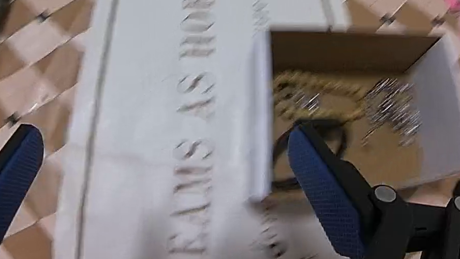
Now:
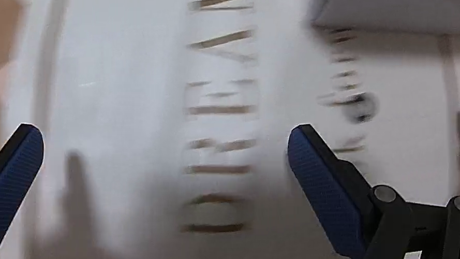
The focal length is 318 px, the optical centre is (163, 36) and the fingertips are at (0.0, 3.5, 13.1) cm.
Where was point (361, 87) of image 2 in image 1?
[278, 236]
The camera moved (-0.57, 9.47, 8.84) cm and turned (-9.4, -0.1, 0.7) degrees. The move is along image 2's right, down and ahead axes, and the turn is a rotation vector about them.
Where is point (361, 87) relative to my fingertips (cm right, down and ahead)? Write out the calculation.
In image 1: (278, 236)
Lens distortion: significant, but it mostly cancels in the depth
Corrected for the turn = (278, 236) rotated by (9.4, 0.1, -0.7) degrees = (271, 168)
Parallax in x = 271 - 361 = -90 px
Pixels from centre = 271 - 163 = 108 px
Depth = (focal length × move right - pixels from centre × move ahead) / parallax = (318 × (-0.57) - 108 × 8.84) / (-90) = (-181.26 - 954.72) / (-90) = -1135.98 / (-90) = 12.6 cm
Right of the camera ≈ 9.1 cm
Down from the camera ≈ 2.4 cm
Offset = (right, down, depth) - fingertips = (9.1, 2.4, 12.6) - (0.0, 3.5, 13.1) = (9.1, -1.1, -0.5) cm
Is that point where the fingertips would close? no
